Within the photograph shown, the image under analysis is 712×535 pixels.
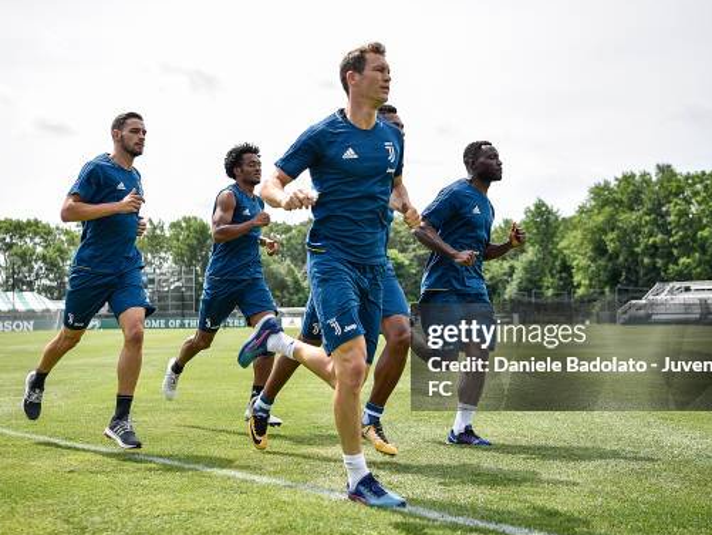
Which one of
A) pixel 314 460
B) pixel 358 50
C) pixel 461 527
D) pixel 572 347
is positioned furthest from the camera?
pixel 572 347

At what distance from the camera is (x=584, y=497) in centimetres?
503

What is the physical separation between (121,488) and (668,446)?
15.3 feet

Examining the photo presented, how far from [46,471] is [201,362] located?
14156 millimetres

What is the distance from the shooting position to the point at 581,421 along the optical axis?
29.3 ft

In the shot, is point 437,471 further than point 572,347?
No

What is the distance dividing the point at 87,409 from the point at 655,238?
7749 cm

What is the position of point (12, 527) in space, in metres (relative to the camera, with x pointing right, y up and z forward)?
(-1.76, -1.32, 4.17)

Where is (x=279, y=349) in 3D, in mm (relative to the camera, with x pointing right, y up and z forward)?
(-597, -635, 6401)

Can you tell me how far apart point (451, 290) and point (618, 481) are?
8.83 ft

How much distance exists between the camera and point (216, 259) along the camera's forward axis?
8.91m

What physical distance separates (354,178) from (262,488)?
2.04m

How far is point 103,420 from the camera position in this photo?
8753mm

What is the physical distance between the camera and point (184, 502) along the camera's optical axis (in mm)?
4739

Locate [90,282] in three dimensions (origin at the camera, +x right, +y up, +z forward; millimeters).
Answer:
(-2419, -136, 7443)

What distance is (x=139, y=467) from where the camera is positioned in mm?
5955

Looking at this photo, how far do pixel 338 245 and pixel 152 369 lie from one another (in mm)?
13471

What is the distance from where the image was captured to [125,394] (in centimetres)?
719

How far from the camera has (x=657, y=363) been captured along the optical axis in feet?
59.1

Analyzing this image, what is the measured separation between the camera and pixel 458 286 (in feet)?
25.5

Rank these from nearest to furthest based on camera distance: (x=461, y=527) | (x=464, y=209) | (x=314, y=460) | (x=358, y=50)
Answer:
1. (x=461, y=527)
2. (x=358, y=50)
3. (x=314, y=460)
4. (x=464, y=209)

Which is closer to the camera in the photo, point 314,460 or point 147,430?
point 314,460

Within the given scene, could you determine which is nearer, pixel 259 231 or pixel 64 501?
pixel 64 501
